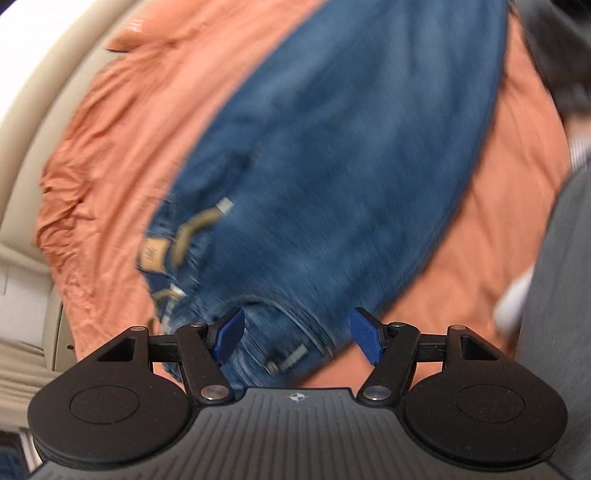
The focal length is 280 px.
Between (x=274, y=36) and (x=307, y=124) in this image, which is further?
(x=274, y=36)

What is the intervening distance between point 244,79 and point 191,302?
38.8 centimetres

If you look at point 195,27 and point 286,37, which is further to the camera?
point 195,27

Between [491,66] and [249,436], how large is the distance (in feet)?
1.128

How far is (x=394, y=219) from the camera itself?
186 mm

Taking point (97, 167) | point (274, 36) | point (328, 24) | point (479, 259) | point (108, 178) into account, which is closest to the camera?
point (479, 259)

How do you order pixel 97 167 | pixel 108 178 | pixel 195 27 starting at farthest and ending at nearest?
pixel 195 27 > pixel 97 167 > pixel 108 178

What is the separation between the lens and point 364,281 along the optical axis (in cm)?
17.6

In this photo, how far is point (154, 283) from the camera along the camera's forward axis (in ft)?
0.966

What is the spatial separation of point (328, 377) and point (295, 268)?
0.081 meters

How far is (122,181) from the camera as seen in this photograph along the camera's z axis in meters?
0.530

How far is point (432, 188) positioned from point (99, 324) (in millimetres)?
516

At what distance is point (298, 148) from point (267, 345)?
0.529 feet

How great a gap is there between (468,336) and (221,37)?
2.834 feet

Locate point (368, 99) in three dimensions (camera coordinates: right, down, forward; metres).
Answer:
(0.070, -0.141, 0.233)

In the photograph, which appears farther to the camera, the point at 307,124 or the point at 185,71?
the point at 185,71

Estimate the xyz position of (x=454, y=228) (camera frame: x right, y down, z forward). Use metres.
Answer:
(0.113, -0.012, 0.172)

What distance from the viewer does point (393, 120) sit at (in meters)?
0.217

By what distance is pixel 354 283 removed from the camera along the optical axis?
0.177 meters

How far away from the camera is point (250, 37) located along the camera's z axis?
48.9 cm

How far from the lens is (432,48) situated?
0.741ft

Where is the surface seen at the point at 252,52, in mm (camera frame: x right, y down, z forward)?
(-89, -389, 446)

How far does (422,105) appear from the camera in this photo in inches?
8.38
